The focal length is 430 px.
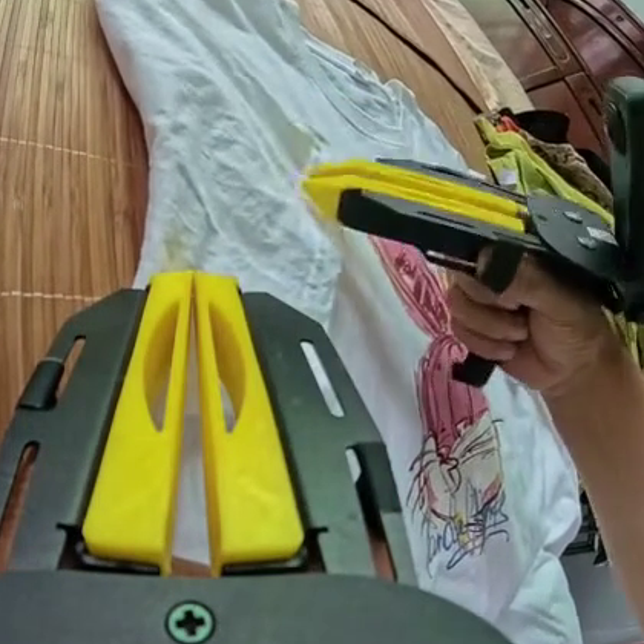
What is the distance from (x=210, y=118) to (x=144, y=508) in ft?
0.78

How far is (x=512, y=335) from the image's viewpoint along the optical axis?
24.5cm

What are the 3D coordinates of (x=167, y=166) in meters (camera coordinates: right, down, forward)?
(-0.074, -0.078, 0.197)

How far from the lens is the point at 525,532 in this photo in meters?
0.45

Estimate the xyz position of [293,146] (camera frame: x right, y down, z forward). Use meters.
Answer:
(-0.017, -0.133, 0.317)

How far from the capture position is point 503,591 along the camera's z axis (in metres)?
0.38

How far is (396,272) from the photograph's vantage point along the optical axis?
38.1 centimetres

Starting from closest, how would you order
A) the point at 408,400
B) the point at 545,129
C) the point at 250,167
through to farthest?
the point at 250,167 < the point at 408,400 < the point at 545,129

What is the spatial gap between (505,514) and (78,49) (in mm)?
528

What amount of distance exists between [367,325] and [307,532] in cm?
25.6

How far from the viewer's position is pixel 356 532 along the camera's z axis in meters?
0.07

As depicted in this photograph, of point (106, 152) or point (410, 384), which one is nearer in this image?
point (106, 152)

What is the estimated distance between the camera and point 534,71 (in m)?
1.52

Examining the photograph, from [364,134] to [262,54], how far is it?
5.35 inches

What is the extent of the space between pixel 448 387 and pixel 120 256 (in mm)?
303

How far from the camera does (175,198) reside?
0.651ft

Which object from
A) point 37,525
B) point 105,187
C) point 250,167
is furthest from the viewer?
point 250,167

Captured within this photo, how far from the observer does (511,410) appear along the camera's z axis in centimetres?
50.1

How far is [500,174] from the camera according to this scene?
826 millimetres

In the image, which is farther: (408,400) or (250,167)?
(408,400)

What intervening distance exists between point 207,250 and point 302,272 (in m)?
0.08

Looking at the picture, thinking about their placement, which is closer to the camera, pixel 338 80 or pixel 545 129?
pixel 338 80

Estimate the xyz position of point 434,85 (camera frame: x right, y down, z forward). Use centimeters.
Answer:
(25.5, -46.6, 81.2)
